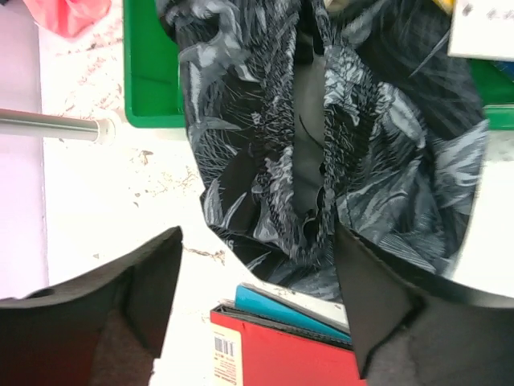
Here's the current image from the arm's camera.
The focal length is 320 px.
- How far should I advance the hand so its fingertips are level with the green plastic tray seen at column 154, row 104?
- About 19.7 cm.
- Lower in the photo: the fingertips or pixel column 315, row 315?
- Pixel column 315, row 315.
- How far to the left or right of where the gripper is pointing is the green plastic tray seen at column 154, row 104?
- Left by 10.9 cm.
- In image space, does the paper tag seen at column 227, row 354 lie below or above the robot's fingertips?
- Below.
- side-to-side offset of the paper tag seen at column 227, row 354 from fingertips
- Left by 3.3 cm.
